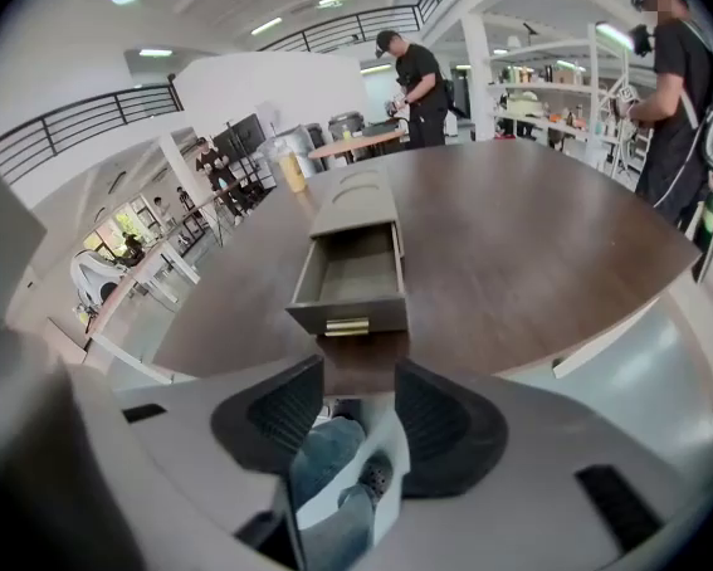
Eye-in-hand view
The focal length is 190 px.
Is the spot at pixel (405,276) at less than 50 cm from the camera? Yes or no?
Yes.
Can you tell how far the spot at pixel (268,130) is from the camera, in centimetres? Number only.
279.3
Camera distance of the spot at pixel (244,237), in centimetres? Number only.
48.7
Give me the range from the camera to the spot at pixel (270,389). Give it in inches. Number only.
2.4
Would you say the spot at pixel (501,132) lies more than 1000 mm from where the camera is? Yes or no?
Yes.
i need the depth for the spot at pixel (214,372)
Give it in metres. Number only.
0.221
